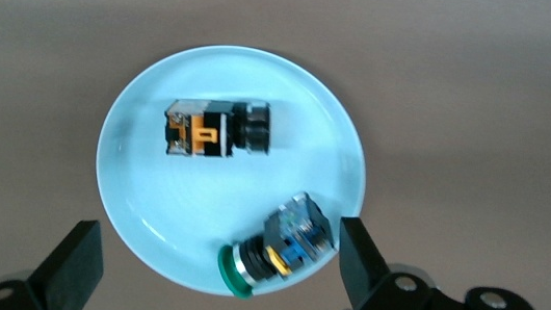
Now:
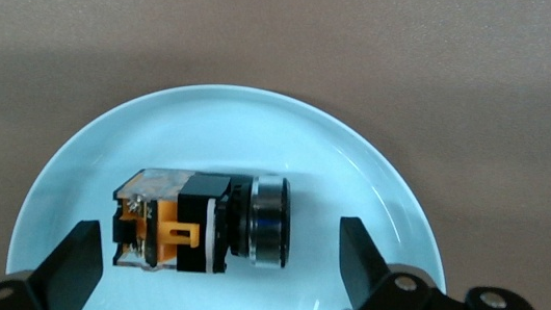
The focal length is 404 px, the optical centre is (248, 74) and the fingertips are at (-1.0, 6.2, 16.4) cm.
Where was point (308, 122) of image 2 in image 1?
[284, 69]
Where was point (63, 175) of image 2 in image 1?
[128, 103]
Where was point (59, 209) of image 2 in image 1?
[126, 123]
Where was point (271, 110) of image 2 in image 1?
[260, 61]
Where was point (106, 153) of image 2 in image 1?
[153, 90]
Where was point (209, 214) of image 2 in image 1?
[222, 123]
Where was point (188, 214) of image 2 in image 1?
[210, 123]
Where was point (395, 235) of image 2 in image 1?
[337, 137]
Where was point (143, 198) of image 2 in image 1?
[183, 114]
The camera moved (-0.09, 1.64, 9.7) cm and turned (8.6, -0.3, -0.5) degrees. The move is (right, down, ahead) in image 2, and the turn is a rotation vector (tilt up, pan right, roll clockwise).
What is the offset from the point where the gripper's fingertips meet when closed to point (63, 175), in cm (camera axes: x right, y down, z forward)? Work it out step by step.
In image 1: (128, 103)
Lens distortion: small
With the camera's turn undone = (128, 103) rotated by (-8.6, 0.3, 0.5) degrees = (127, 164)
Disparity in x = 127 - 63 = 64 px
Pixels from centre = 127 - 248 = -121 px
Depth = (focal length * move right - pixels from centre * move ahead) / disparity = (404 * (-0.09) - (-121) * 9.7) / 64 = (-36.36 - (-1173.7)) / 64 = 1137.34 / 64 = 17.8 cm
Right of the camera = (x - centre x) * depth / focal length = (63 - 248) * 17.8 / 404 = -8.2 cm
Down from the camera = (y - centre y) * depth / focal length = (175 - 74) * 17.8 / 404 = 4.5 cm
From the fingertips = (right, down, depth) - fingertips = (-8.2, 4.5, 17.8) - (-1.0, 6.2, 16.4) = (-7.2, -1.7, 1.4) cm
Between the fingers? no
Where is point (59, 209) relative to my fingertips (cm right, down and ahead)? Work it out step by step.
In image 1: (126, 123)
Lens distortion: small
With the camera's turn undone = (126, 123) rotated by (-8.6, 0.3, 0.5) degrees = (124, 185)
Disparity in x = 124 - 59 = 65 px
Pixels from centre = 124 - 248 = -124 px
Depth = (focal length * move right - pixels from centre * move ahead) / disparity = (404 * (-0.09) - (-124) * 9.7) / 65 = (-36.36 - (-1202.8)) / 65 = 1166.44 / 65 = 17.9 cm
Right of the camera = (x - centre x) * depth / focal length = (59 - 248) * 17.9 / 404 = -8.4 cm
Down from the camera = (y - centre y) * depth / focal length = (209 - 74) * 17.9 / 404 = 6.0 cm
From the fingertips = (right, down, depth) - fingertips = (-8.4, 6.0, 17.9) - (-1.0, 6.2, 16.4) = (-7.4, -0.2, 1.5) cm
Between the fingers? no
